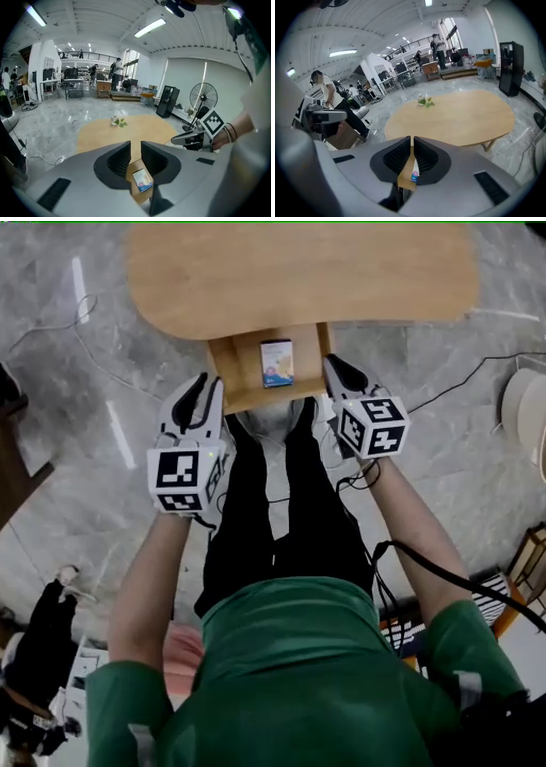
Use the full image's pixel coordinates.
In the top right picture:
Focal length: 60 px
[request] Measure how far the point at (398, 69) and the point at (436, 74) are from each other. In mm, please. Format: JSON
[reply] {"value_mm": 2187}
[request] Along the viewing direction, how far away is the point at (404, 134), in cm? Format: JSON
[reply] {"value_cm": 38.0}
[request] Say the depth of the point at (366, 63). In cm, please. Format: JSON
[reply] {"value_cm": 300.8}
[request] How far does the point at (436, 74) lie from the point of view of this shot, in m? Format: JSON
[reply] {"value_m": 2.705}
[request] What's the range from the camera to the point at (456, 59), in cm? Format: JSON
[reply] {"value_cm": 239.0}
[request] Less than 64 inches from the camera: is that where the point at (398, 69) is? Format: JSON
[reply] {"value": false}
